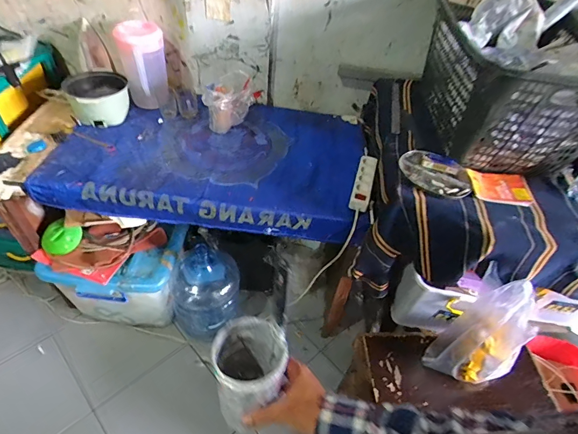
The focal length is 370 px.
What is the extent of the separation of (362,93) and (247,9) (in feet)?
1.785

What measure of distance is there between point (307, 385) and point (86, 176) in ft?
3.099

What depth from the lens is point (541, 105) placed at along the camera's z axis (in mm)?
921

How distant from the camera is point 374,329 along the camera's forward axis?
4.914ft

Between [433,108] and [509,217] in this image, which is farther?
[433,108]

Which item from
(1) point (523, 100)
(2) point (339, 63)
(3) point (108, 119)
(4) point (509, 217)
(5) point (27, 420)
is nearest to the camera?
(1) point (523, 100)

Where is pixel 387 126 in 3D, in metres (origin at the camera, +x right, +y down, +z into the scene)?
(0.339, -0.310, 1.258)

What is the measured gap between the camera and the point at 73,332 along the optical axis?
1.594 metres

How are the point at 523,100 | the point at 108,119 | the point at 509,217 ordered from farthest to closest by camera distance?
the point at 108,119 > the point at 509,217 > the point at 523,100

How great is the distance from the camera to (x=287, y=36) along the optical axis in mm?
1402

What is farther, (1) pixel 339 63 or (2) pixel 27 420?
(2) pixel 27 420

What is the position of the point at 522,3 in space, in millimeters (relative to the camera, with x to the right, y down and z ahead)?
(812, -742, 1274)

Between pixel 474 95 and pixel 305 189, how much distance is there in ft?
1.815

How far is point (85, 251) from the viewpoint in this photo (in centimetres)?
137.1

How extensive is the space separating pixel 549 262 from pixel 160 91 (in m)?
1.435

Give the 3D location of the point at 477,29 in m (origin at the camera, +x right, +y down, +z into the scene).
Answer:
(0.645, -0.639, 1.252)

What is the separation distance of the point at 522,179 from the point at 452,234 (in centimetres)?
28.8

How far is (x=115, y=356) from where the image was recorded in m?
1.665

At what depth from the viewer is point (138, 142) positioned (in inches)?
49.95

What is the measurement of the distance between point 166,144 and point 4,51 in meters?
0.738

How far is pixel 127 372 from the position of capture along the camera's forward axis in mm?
1680

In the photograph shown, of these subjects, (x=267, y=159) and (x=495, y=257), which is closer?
(x=495, y=257)

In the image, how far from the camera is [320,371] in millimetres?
1684
